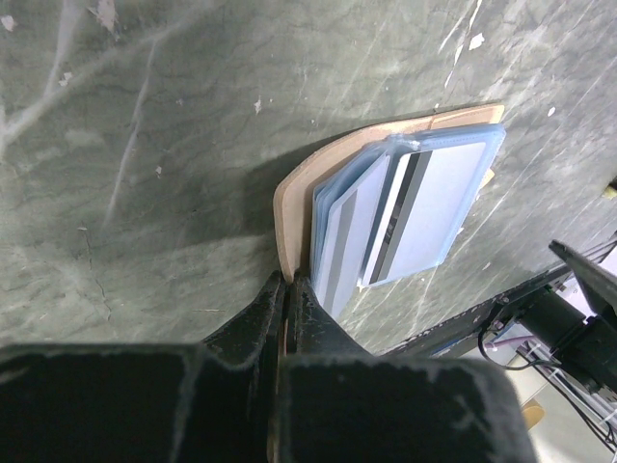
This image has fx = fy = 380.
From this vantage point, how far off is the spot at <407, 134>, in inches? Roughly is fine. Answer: 7
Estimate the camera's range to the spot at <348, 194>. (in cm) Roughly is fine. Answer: 14
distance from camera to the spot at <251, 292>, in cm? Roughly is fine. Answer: 18
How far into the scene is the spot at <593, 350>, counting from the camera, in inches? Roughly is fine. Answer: 17
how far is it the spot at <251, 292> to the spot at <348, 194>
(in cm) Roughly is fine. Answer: 7
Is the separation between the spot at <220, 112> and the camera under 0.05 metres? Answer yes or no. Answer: No.
